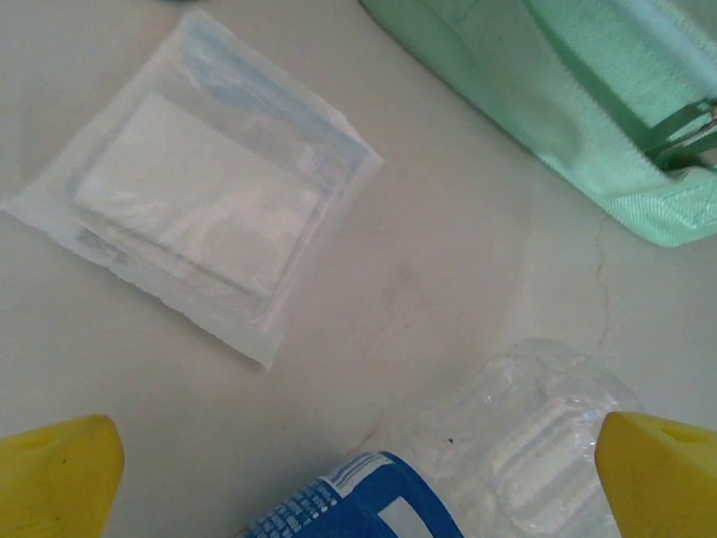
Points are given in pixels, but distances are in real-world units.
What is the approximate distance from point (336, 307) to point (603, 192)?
0.140m

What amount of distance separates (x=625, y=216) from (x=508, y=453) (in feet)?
0.575

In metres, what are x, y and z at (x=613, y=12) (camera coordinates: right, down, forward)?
(0.092, -0.093, 0.171)

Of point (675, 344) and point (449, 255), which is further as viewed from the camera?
point (675, 344)

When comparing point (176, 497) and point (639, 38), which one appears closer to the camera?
point (176, 497)

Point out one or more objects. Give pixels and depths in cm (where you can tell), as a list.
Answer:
- flat clear packet (192,232)
- table (447,287): 20.9 cm
- mint-green case (592,92): 19.6 cm
- clear blue-labelled bottle (447,487)

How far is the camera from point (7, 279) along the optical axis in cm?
14.4

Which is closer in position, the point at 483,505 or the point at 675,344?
the point at 483,505

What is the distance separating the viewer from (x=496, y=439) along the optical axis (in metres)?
0.139

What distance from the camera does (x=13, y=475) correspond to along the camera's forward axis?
0.068m

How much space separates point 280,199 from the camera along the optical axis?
7.20 inches

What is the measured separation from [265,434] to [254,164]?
0.099m

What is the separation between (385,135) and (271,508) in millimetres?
156

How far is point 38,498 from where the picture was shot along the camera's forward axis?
0.071 metres

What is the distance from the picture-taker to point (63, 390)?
0.469ft

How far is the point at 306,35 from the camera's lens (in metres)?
0.210

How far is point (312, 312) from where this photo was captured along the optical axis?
0.181 metres

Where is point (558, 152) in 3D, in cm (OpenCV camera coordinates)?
(8.9, -5.2, 21.3)
